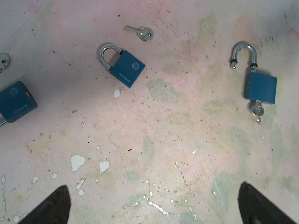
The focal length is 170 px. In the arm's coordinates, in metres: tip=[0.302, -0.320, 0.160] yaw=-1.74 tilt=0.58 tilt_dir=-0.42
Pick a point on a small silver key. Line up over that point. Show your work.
Small silver key: at (255, 111)
Spot straight below the gripper: (134, 142)
Error right in the picture: about 0.185 m
Error up in the picture: about 0.040 m
Picture right, in the arm's axes = (cos(yaw), sin(yaw)) = (cos(-1.74), sin(-1.74)) = (-0.168, -0.986)
Picture up, in the arm's axes = (-sin(yaw), cos(yaw)) = (0.986, -0.168)
Move = error right * picture right + error up * picture up = 0.185 * (-0.168, -0.986) + 0.040 * (0.986, -0.168) = (0.008, -0.189) m
Target = tip + move = (0.302, -0.320) + (0.008, -0.189) = (0.310, -0.509) m
Length of the move = sqrt(0.008^2 + (-0.189)^2) = 0.189 m
Lined up before the move (within 0.02 m)? 0.189 >= 0.02, so no
